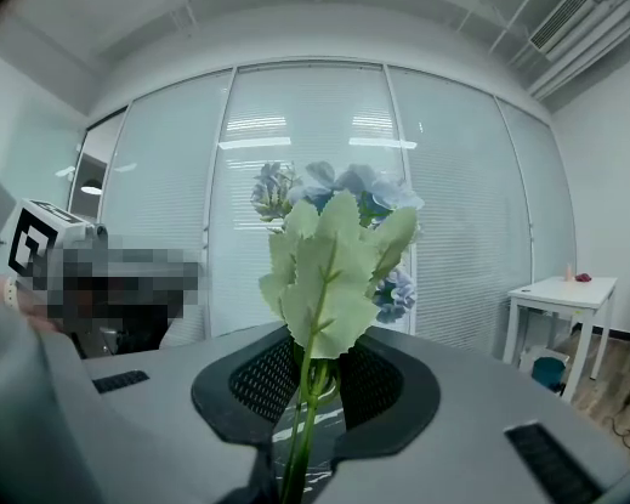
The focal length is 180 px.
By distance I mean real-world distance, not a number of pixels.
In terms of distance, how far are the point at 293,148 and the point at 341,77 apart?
2.100 ft

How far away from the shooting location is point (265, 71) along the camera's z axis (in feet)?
2.810

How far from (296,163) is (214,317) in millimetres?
922

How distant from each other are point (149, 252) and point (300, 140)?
3.566ft

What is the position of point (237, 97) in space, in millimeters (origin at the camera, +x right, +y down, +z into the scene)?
(-501, -950, 860)

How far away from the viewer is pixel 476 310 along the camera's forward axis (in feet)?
2.819

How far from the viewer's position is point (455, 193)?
0.852m

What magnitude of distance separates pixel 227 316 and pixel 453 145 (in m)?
1.637

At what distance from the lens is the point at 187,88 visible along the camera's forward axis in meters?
0.847

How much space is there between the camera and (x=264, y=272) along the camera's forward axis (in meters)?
0.894

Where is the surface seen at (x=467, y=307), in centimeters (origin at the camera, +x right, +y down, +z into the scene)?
(87.2, 34.8, 86.2)

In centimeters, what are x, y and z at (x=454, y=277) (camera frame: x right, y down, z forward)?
(76.3, 16.0, 86.5)

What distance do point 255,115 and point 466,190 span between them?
1.329 m

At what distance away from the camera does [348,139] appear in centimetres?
87.3

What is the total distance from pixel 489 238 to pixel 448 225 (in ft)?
1.082

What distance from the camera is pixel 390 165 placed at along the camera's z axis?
0.868 m

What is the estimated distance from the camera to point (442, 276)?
0.868 metres

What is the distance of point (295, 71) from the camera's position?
0.859 m
